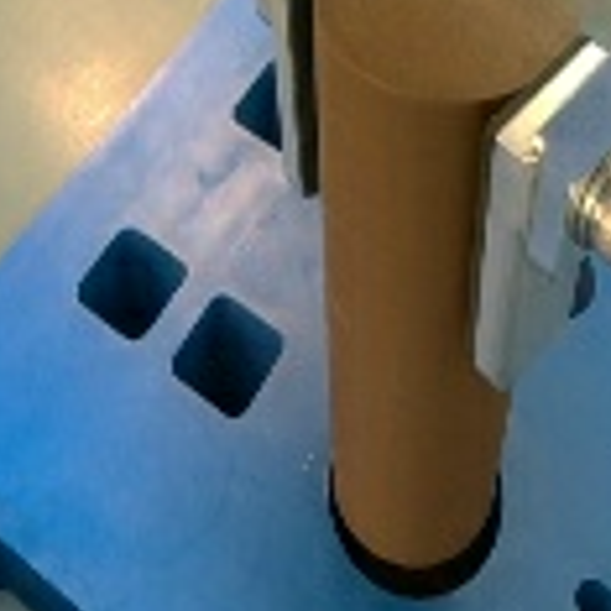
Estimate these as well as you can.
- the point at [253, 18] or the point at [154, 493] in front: the point at [154, 493]
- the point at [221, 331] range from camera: 23.2 centimeters
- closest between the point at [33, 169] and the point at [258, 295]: the point at [258, 295]
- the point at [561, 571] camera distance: 18.8 centimeters
